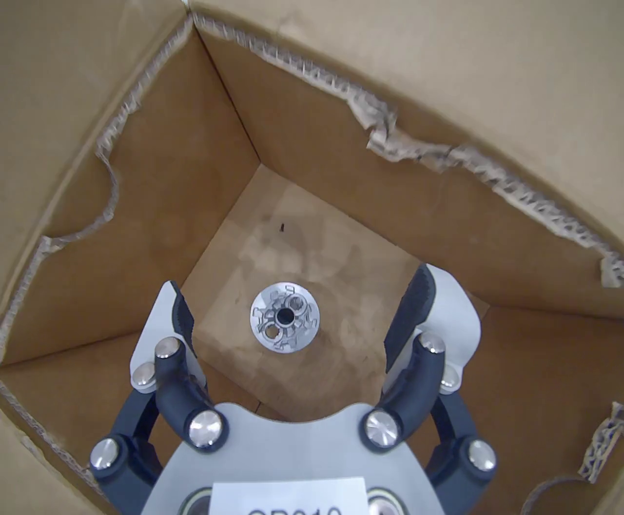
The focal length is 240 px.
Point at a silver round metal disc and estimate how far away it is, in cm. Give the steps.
Position in the image: (284, 317)
Edge pixels: (284, 282), (284, 353)
Span in pixels = 353 - 282 = 71 px
Physical span ~ 6.8 cm
Depth = focal length * physical span / span in pixels = 240 * 6.8 / 71 = 23.0 cm
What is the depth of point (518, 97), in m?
0.095
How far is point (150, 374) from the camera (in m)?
0.076
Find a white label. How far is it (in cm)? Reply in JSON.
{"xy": [343, 496], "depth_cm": 4.7}
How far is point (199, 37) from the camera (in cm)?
13.1
